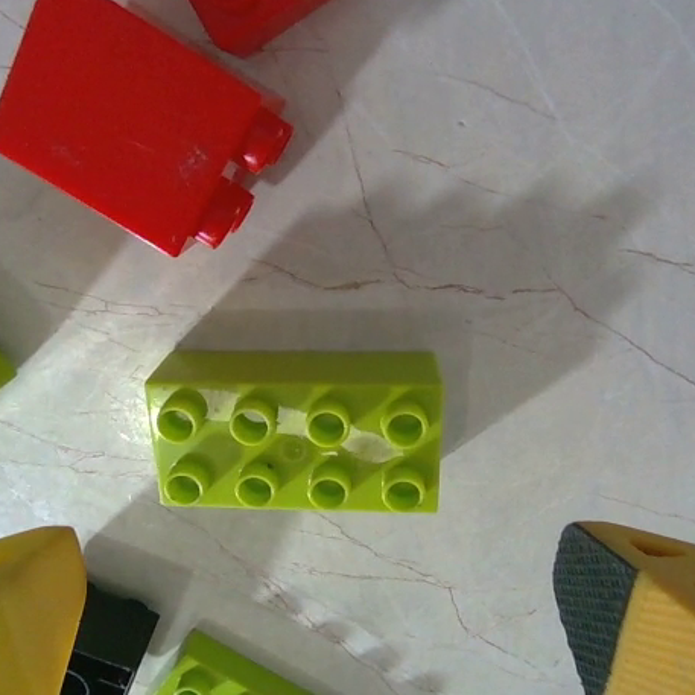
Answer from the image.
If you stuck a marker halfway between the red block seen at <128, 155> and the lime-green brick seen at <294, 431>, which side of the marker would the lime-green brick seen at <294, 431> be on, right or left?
right
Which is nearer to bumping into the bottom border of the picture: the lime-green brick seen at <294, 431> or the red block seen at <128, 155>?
the lime-green brick
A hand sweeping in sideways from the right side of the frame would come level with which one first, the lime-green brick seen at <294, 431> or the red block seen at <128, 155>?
the lime-green brick
